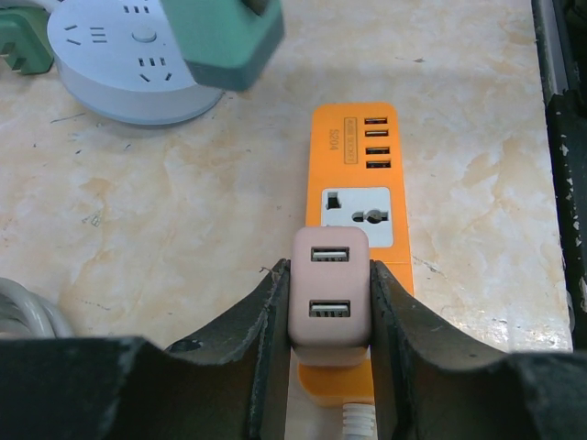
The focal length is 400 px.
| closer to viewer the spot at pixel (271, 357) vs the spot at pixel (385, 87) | spot at pixel (271, 357) |
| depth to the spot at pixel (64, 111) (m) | 0.307 |
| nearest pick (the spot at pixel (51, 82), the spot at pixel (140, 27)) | spot at pixel (140, 27) |
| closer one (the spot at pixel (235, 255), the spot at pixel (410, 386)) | spot at pixel (410, 386) |
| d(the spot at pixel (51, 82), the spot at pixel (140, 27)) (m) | 0.106 |
